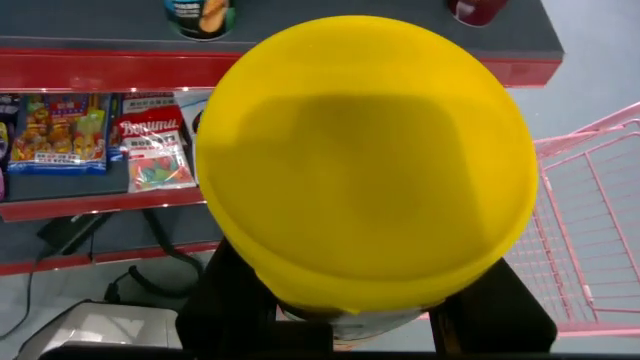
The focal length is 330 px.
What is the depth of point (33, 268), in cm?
93.3
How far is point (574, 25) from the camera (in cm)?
190.0
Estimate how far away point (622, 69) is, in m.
1.86
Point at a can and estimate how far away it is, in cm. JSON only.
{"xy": [201, 18], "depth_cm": 29.1}
